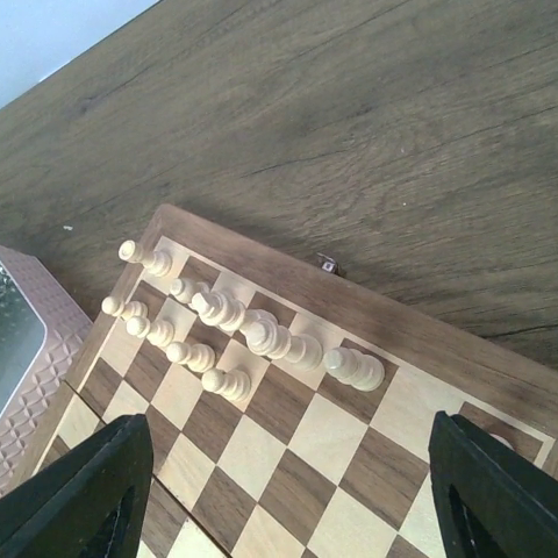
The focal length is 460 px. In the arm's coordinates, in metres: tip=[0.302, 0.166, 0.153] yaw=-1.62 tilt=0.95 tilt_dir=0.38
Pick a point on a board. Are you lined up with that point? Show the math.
Board: pixel (309, 467)
Where the gripper would land if lowered straight down: (443, 457)
Offset right in the picture ~ -0.056 m
Offset up in the picture ~ -0.005 m
Picture right, in the arm's axes = (cos(yaw), sin(yaw)) = (cos(-1.62), sin(-1.62)) = (-0.049, -0.999)
Picture up, in the arm's axes = (-sin(yaw), cos(yaw)) = (0.999, -0.049)
Move = offset right * picture right + offset up * picture up = -0.056 * (-0.049, -0.999) + (-0.005) * (0.999, -0.049) = (-0.002, 0.056) m
Goal = tip + move = (0.302, 0.166) + (-0.002, 0.056) = (0.300, 0.222) m
Distance to move = sqrt((-0.002)**2 + 0.056**2) = 0.056 m
Lined up (within 0.02 m)? 0.056 >= 0.02, so no
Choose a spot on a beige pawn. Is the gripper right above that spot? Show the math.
Beige pawn: pixel (198, 357)
Where the gripper would land if lowered straight down: (443, 457)
Offset right in the picture ~ -0.117 m
Offset up in the picture ~ 0.050 m
Picture right, in the arm's axes = (cos(yaw), sin(yaw)) = (cos(-1.62), sin(-1.62)) = (-0.049, -0.999)
Picture up, in the arm's axes = (-sin(yaw), cos(yaw)) = (0.999, -0.049)
Move = offset right * picture right + offset up * picture up = -0.117 * (-0.049, -0.999) + 0.050 * (0.999, -0.049) = (0.056, 0.114) m
Goal = tip + move = (0.302, 0.166) + (0.056, 0.114) = (0.358, 0.280) m
Distance to move = sqrt(0.056**2 + 0.114**2) = 0.127 m
Lined up (within 0.02 m)? 0.127 >= 0.02, so no
